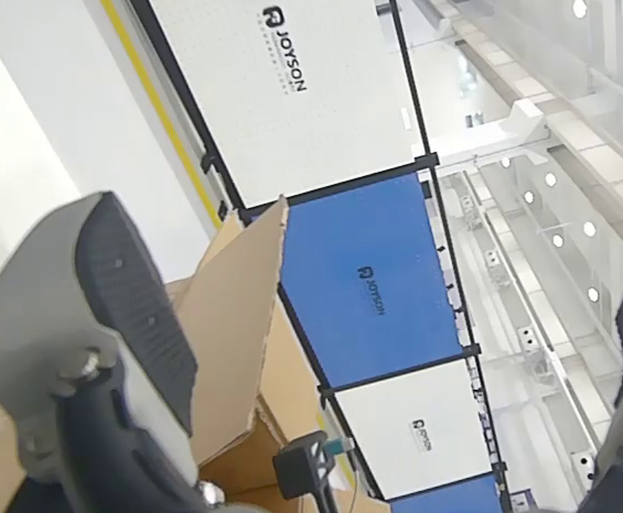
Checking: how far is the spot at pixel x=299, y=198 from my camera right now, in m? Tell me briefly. The spot at pixel x=299, y=198 sits 2.830 meters from the camera.
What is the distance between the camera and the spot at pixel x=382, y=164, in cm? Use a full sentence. In camera coordinates, the spot at pixel x=382, y=164 has a depth of 269.5 centimeters.
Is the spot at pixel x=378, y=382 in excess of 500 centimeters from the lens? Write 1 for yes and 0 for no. 0
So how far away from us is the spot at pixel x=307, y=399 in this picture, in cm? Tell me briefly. The depth of the spot at pixel x=307, y=399 is 68.9 centimeters.
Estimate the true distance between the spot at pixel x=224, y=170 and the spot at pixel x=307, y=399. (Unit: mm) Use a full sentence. The distance of the spot at pixel x=224, y=170 from the spot at pixel x=307, y=399 is about 2187 millimeters.
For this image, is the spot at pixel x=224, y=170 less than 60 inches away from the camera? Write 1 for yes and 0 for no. 0
